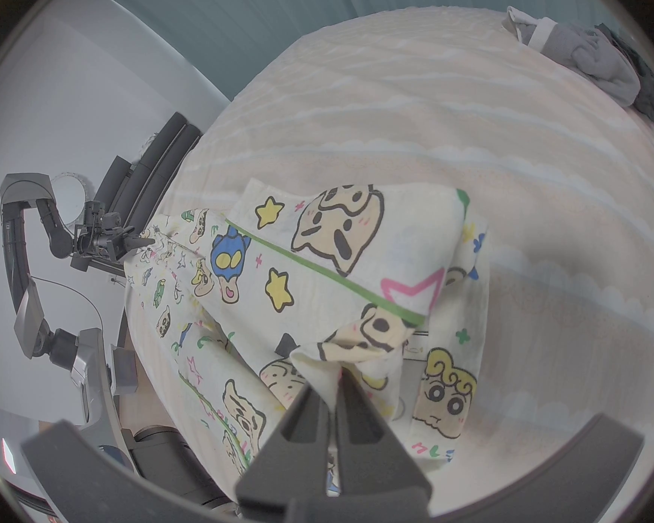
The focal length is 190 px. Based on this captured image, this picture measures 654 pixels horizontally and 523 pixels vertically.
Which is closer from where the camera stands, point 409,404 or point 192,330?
point 409,404

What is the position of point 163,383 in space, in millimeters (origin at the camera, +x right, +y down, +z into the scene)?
(-229, 169, 189)

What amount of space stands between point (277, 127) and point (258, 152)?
0.053m

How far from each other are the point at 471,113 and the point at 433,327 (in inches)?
7.54

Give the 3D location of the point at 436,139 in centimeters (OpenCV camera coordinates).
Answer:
(9.1, -10.2, 13.4)

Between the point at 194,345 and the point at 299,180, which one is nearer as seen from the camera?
the point at 194,345

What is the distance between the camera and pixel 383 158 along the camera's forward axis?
0.493 feet

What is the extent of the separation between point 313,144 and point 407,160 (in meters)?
0.111

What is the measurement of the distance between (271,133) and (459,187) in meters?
0.269

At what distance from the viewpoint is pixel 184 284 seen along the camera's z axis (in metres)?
0.186

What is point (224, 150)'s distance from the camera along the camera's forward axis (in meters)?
0.331

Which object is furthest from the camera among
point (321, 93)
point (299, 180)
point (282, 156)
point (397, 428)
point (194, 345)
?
point (321, 93)

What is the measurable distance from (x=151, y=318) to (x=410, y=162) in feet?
1.253

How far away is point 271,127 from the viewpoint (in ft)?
0.876

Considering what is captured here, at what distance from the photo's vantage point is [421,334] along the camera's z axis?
0.097 meters

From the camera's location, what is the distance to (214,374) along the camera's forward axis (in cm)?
10.2

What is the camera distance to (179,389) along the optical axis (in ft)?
0.552

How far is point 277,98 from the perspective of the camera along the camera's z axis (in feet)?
1.040

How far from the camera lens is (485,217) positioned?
3.93 inches

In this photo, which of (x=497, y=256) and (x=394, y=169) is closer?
(x=497, y=256)

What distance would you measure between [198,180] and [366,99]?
356 millimetres

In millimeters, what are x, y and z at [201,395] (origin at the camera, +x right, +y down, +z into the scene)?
(-103, 107, 119)

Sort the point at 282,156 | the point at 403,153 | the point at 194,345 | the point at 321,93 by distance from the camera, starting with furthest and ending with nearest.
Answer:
the point at 321,93, the point at 282,156, the point at 403,153, the point at 194,345
